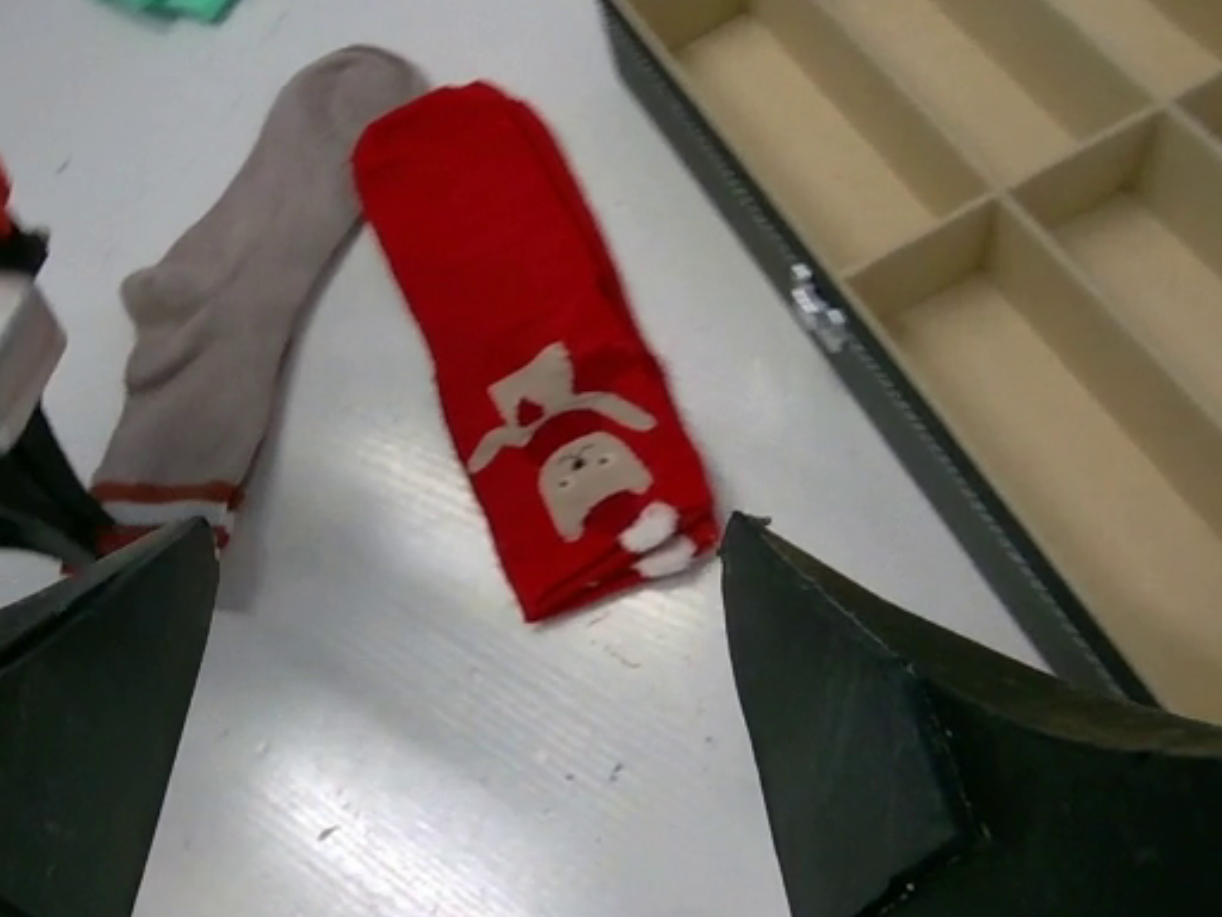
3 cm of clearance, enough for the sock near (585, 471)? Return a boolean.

False

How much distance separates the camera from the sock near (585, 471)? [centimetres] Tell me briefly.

Its depth is about 34.9 cm.

